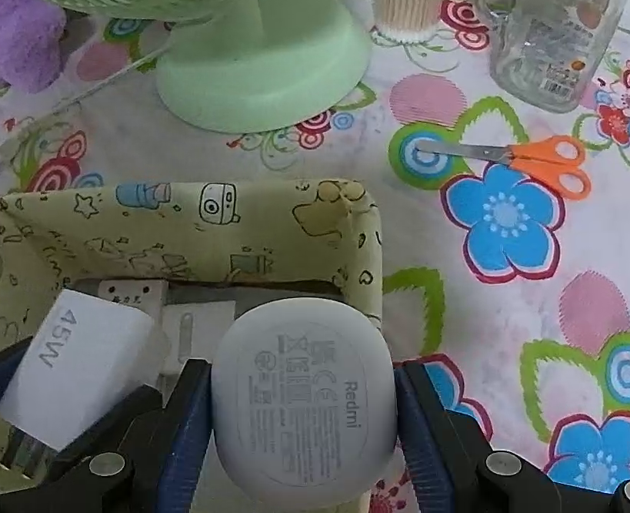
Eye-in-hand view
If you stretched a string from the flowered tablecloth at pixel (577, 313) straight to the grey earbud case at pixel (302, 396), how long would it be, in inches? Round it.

9 inches.

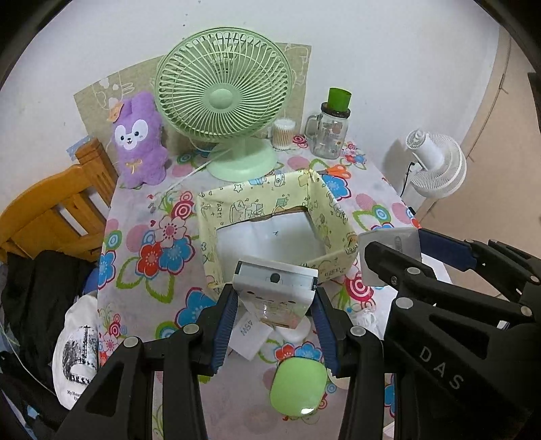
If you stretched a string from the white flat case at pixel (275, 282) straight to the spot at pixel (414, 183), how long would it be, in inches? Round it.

33 inches.

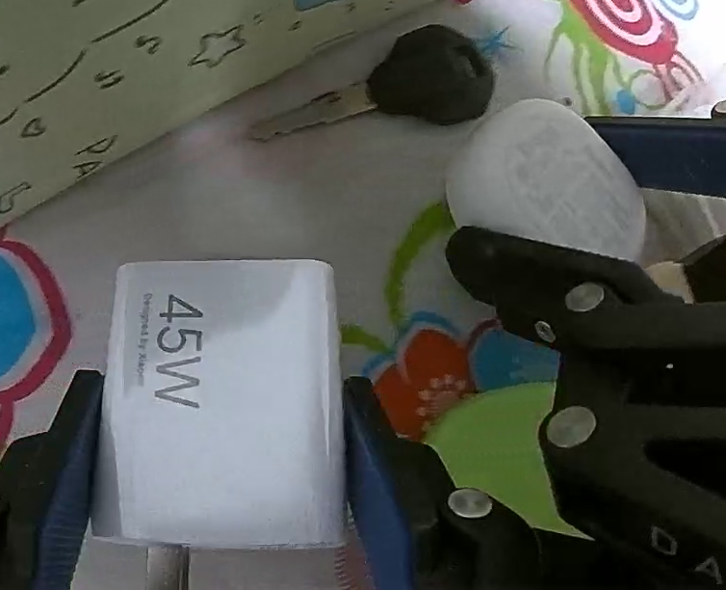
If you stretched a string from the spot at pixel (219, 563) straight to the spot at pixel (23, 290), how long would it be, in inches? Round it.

3 inches.

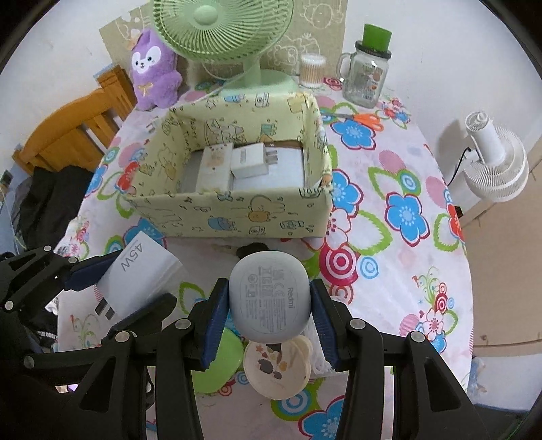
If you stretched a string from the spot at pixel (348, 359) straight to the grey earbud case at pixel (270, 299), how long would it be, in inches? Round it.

2 inches.

